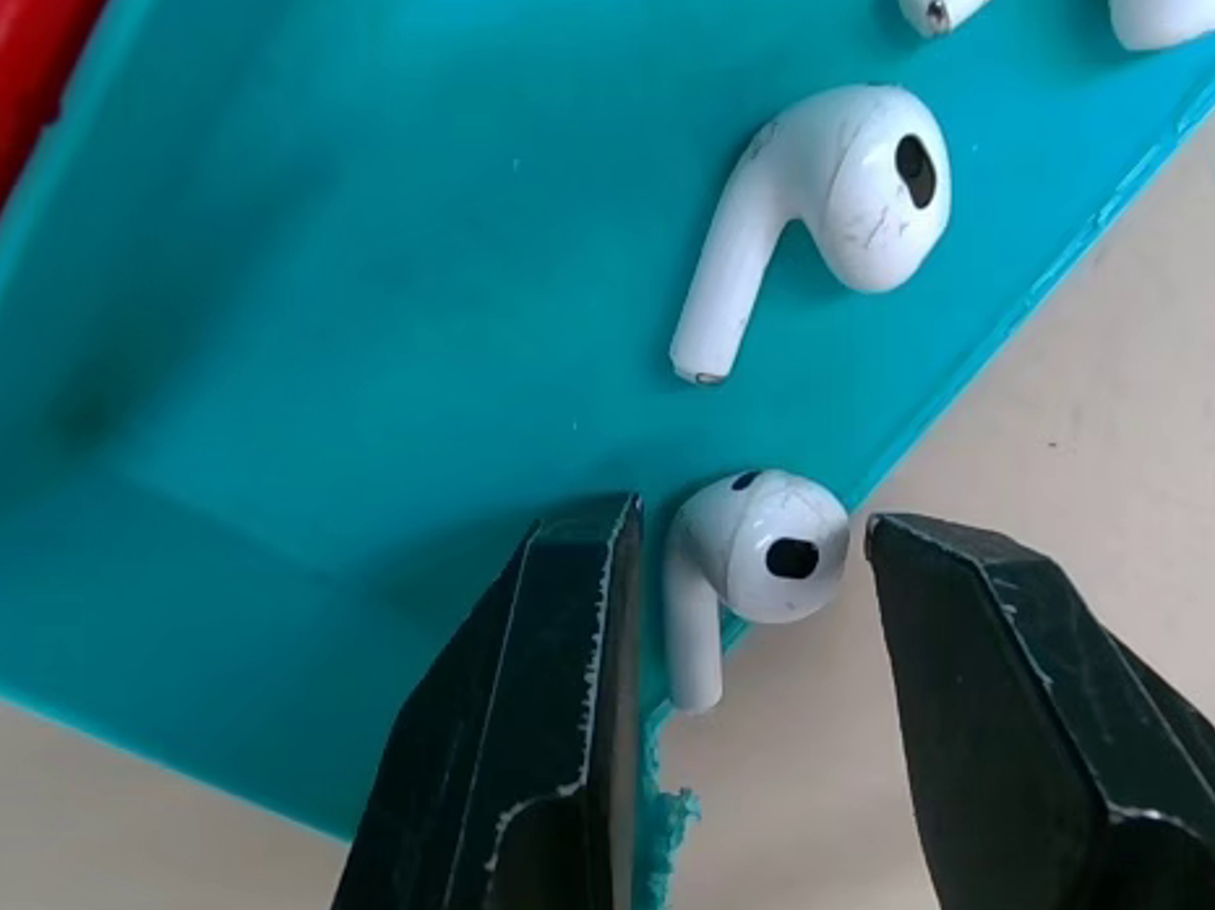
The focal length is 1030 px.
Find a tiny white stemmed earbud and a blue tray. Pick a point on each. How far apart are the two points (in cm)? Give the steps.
Tiny white stemmed earbud: pixel (757, 543), depth: about 9.6 cm
Blue tray: pixel (327, 293), depth: about 8.9 cm
Difference across the image: about 4.4 cm
Depth difference = 9.6 - 8.9 = 0.7 cm
Total distance = sqrt(difference across the image^2 + depth difference^2) = sqrt(4.4^2 + 0.7^2) = 4.5 cm
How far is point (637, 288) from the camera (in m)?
0.094
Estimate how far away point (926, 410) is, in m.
0.104
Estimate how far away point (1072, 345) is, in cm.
10.4
